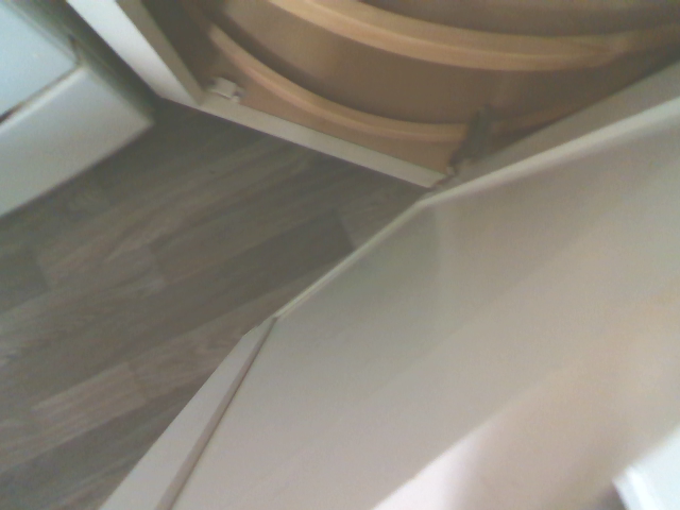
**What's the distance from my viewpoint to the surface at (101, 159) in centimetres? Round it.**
About 79 cm

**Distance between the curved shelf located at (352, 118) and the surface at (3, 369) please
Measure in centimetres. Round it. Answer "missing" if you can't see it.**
About 57 cm

